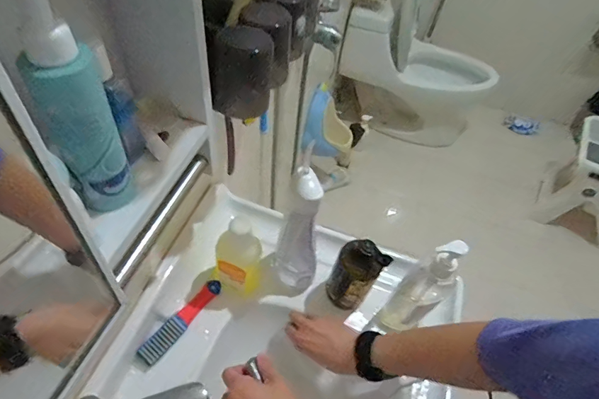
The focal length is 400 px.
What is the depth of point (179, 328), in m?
0.578
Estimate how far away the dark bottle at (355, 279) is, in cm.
60.3
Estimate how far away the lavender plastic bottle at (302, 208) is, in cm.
58.6
